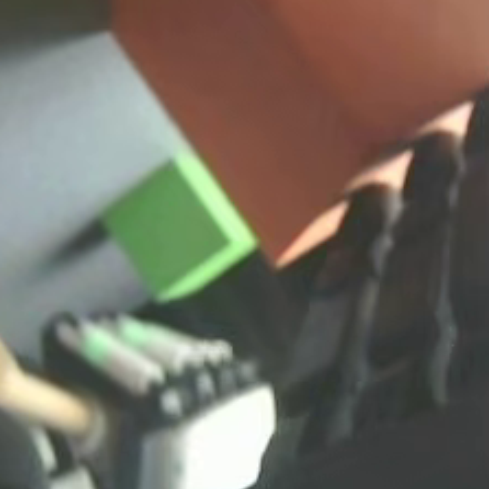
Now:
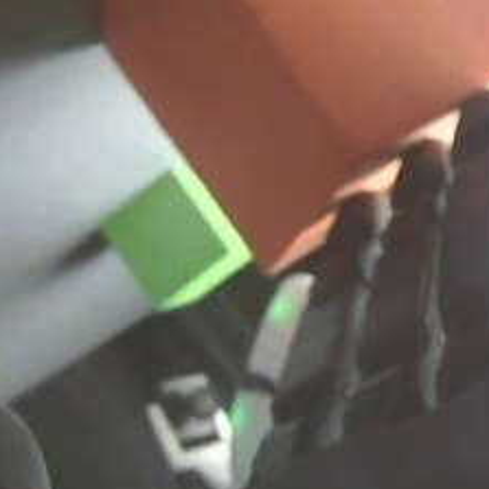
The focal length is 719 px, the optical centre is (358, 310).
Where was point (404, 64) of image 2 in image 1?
[419, 53]
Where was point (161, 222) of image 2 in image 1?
[162, 212]
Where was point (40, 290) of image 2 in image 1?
[38, 280]
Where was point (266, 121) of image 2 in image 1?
[278, 109]
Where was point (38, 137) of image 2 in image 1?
[42, 125]
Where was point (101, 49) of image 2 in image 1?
[109, 37]
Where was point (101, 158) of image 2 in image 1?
[104, 148]
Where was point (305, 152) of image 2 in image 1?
[319, 140]
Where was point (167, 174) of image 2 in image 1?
[170, 163]
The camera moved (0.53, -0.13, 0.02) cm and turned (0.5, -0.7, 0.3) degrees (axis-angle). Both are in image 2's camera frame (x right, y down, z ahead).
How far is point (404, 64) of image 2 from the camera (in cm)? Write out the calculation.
Match in image 1: (419, 53)
Lens distortion: small
With the camera's turn undone = (419, 53) rotated by (-0.5, 0.7, -0.3) degrees = (426, 59)
Shift in x = 426 - 404 = 22 px
Pixels from centre = 426 - 358 = 68 px
Depth = (focal length · move right - pixels from centre · move ahead) / shift = (719 · 0.53 - 68 · 0.02) / 22 = (381.07 - 1.36) / 22 = 379.71 / 22 = 17.3 cm
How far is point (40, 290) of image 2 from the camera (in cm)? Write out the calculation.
Match in image 1: (38, 280)
Lens distortion: small
With the camera's turn undone = (38, 280) rotated by (-0.5, 0.7, -0.3) degrees = (48, 288)
Shift in x = 48 - 40 = 8 px, too small to triangulate
Depth ≈ 46.6 cm
